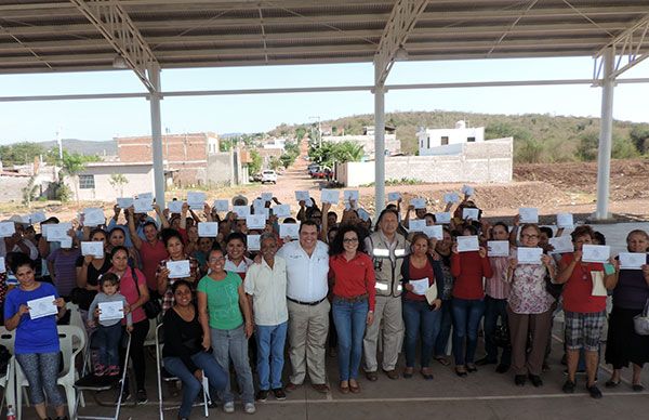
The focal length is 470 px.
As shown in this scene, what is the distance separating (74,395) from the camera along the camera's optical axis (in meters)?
3.82

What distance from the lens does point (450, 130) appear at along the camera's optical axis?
158ft

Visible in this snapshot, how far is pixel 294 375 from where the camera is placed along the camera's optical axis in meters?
4.39

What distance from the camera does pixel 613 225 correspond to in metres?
14.7

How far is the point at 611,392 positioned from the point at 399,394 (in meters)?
1.94

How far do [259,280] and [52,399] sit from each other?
1851mm

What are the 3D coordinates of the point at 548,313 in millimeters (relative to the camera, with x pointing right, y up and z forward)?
(2089, -961, 4387)

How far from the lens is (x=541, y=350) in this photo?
14.5 feet

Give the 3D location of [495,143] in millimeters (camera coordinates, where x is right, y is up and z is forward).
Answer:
(12160, 4718, 33438)

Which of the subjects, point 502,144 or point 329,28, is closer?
point 329,28

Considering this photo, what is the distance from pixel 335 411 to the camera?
401cm

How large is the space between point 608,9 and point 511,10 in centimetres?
237

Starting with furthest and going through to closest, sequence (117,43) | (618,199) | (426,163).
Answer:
(426,163), (618,199), (117,43)

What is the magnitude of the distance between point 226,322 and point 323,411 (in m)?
1.13

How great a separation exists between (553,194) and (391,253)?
2463cm

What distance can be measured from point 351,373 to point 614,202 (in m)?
24.0

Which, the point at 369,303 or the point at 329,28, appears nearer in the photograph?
the point at 369,303

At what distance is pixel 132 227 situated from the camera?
17.9 ft

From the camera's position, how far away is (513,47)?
484 inches

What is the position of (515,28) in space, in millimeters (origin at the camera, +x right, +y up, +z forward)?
(4626, 4390, 11422)

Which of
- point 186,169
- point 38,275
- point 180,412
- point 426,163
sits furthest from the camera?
point 186,169

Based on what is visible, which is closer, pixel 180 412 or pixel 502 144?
pixel 180 412

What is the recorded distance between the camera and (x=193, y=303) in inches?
158
